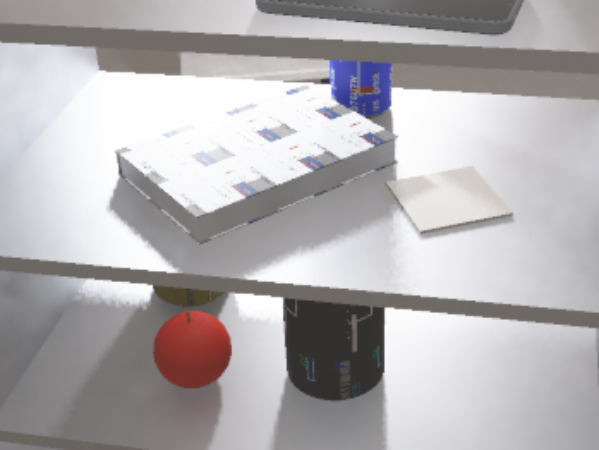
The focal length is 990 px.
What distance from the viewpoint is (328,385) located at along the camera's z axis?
0.79 m

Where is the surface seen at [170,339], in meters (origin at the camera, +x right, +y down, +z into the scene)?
(-0.102, 0.091, 0.794)

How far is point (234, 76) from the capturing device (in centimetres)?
248.7

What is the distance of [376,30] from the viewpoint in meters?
0.56

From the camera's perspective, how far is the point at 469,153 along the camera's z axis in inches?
30.81

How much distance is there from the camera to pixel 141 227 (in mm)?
714

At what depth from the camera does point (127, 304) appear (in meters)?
0.92

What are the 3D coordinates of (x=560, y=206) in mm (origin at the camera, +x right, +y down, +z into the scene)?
(188, -13, 712)

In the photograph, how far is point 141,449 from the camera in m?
0.77

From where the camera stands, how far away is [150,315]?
35.75 inches

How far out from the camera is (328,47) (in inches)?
21.73
